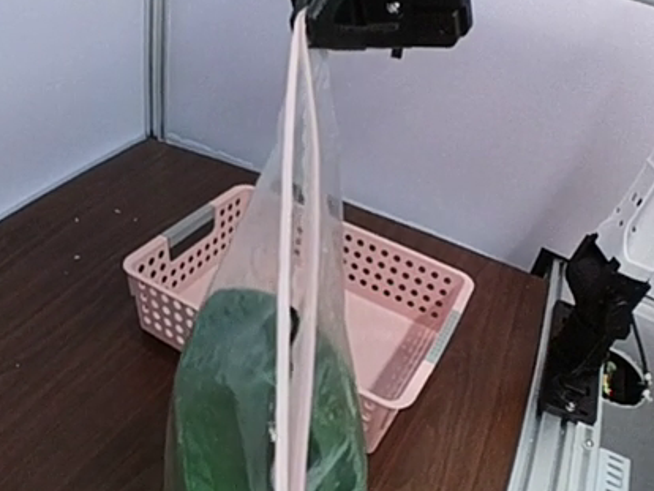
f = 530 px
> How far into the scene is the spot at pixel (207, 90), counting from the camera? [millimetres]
872 mm
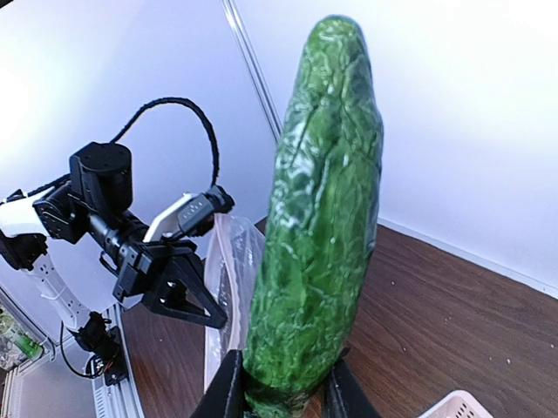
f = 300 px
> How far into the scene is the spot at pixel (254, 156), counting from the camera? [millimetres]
938 mm
